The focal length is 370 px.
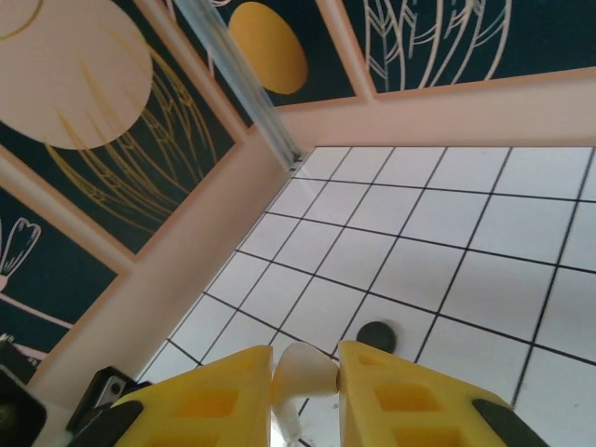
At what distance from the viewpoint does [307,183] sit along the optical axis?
750 millimetres

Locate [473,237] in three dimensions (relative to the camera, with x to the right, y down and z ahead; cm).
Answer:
(23.3, 1.3, 48.4)

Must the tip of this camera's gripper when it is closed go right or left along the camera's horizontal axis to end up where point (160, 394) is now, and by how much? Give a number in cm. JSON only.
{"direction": "left", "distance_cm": 2.7}

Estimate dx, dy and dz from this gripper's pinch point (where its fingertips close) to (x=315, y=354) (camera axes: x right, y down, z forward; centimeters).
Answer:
(0.2, -0.1, 0.3)

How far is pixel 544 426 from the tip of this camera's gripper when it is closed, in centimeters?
34.6

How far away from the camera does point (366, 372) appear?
0.073 metres

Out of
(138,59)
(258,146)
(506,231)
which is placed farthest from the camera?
(258,146)

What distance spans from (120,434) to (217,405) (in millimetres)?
20

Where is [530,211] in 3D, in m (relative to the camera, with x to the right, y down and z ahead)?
(0.298, -0.020, 0.468)

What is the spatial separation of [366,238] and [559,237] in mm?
248

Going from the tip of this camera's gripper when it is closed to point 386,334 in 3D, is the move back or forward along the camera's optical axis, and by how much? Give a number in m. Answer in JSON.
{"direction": "forward", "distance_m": 0.338}

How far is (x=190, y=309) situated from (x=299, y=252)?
0.226 meters

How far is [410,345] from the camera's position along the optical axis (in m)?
0.428

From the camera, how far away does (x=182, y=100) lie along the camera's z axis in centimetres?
68.6

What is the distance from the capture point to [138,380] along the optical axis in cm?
60.4

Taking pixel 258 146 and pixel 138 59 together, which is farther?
pixel 258 146

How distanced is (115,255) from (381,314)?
459 mm

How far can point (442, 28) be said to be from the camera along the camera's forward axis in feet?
1.594

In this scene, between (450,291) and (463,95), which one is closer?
(450,291)

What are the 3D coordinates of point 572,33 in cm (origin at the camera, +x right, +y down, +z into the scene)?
(31.2, -22.0, 41.4)

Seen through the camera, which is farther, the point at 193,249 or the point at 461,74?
the point at 193,249

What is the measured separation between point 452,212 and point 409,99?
207mm

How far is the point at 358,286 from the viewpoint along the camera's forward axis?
1.709 ft

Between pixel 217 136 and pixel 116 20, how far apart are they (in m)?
0.256

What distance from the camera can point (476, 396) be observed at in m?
0.064

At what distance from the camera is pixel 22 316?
548mm

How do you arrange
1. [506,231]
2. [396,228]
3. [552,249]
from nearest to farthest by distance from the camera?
[552,249]
[506,231]
[396,228]
